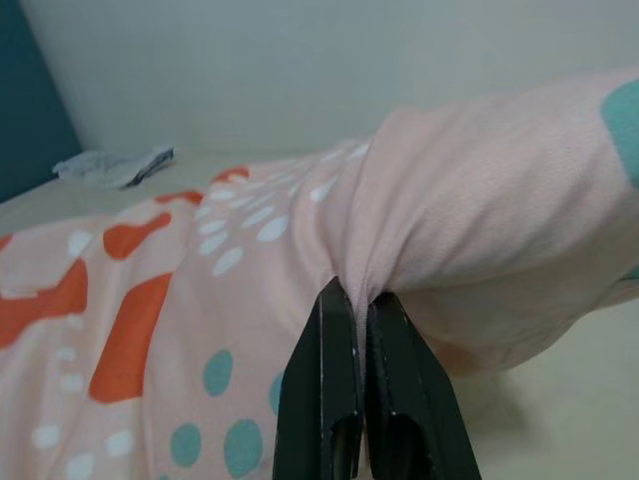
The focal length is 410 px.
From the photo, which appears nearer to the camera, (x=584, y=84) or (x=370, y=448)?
(x=370, y=448)

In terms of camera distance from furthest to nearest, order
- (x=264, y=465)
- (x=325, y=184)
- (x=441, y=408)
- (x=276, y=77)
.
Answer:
(x=276, y=77) > (x=325, y=184) > (x=264, y=465) > (x=441, y=408)

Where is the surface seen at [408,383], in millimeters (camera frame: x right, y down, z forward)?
(16, 26, 71)

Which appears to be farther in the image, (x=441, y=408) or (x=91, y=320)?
(x=91, y=320)

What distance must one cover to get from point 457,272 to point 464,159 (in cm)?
2.8

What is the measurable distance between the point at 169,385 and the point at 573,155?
0.13 metres

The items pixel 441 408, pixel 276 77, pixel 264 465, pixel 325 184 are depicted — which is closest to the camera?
pixel 441 408

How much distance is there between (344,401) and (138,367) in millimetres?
100

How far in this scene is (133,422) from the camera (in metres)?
0.13

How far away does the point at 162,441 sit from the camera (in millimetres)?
118

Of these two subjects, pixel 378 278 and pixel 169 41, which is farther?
pixel 169 41

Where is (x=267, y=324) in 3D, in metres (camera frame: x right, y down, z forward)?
(-0.015, 0.026, 0.118)

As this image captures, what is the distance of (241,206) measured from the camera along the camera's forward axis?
180 millimetres

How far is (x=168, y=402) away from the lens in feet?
0.41

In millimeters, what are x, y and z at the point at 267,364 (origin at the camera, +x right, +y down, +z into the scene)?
(-14, 36, 111)

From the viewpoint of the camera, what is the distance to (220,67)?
0.88m

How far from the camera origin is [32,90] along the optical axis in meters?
0.91

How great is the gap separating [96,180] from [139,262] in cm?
80.0

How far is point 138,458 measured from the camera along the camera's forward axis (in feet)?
0.40

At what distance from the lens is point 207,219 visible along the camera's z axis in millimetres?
180

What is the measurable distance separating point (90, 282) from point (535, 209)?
0.584 feet

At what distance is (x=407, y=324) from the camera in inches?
3.28

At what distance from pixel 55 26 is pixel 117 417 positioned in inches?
43.91
